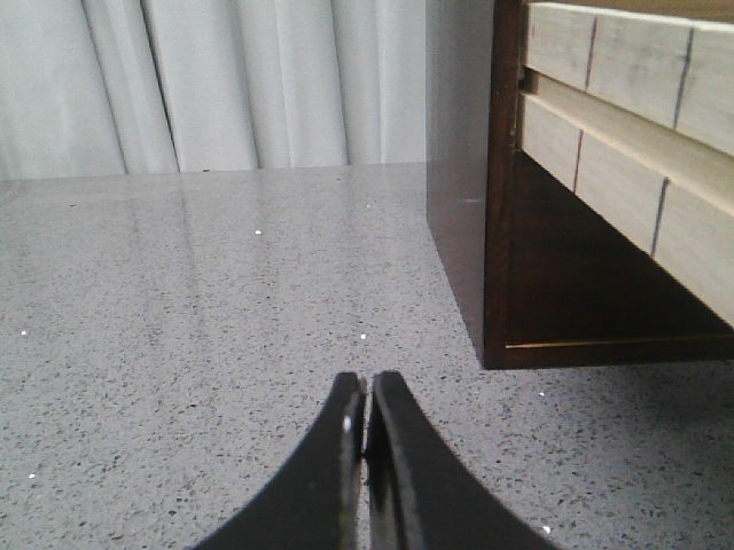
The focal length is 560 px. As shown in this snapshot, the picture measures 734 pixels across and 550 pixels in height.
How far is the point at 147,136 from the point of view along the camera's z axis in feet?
2.448

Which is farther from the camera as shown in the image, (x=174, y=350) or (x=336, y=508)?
(x=174, y=350)

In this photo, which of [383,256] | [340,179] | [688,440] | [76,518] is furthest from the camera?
[340,179]

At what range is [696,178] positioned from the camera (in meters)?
0.139

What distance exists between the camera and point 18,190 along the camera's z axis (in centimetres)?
71.2

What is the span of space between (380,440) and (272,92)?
68.9cm

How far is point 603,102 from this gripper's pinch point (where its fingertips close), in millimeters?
130

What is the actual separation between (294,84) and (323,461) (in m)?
0.687

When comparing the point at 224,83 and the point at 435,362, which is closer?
the point at 435,362

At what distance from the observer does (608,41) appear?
0.174m

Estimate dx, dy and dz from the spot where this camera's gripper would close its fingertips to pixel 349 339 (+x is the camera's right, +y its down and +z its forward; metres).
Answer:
(-0.011, 0.019, 0.220)

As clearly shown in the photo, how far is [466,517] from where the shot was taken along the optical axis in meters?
0.067

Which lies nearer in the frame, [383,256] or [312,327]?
[312,327]

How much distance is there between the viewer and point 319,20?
0.689 metres

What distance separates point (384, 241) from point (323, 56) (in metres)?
0.326

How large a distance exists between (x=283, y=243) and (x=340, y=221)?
0.072 m

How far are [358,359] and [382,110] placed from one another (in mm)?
489

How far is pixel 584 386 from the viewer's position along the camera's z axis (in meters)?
0.282

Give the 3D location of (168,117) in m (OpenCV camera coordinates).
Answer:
(-0.262, -0.177, 0.747)

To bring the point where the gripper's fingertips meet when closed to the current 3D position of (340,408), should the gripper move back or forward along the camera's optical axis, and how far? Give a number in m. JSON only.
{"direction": "back", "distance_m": 0.022}

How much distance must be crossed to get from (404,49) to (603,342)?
0.514m

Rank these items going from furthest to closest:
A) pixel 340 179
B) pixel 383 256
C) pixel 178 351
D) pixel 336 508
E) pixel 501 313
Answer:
1. pixel 340 179
2. pixel 383 256
3. pixel 178 351
4. pixel 501 313
5. pixel 336 508

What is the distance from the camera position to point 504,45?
243 mm

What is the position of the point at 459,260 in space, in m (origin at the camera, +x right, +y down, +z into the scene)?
(0.057, 0.005, 0.354)

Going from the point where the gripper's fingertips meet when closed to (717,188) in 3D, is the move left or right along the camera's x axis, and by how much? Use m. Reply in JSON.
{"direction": "right", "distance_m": 0.081}

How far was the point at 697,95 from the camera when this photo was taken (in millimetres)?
134

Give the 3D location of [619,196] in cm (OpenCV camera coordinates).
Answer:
(7.7, -1.7, 17.4)
